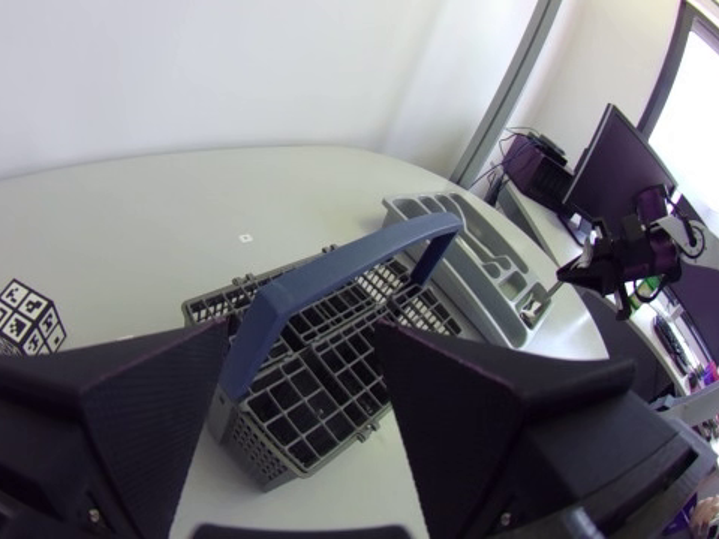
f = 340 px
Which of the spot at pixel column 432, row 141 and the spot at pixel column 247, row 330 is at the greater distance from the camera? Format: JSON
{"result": "spot at pixel column 432, row 141"}

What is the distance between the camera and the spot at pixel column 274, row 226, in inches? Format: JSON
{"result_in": 20.2}

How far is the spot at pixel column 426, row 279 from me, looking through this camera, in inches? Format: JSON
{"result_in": 13.1}

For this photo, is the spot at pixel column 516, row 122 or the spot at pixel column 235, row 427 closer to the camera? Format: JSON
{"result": "spot at pixel column 235, row 427"}

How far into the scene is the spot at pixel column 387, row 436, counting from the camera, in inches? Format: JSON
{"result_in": 13.5}

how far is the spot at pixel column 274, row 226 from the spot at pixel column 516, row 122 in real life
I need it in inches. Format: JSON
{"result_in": 70.5}

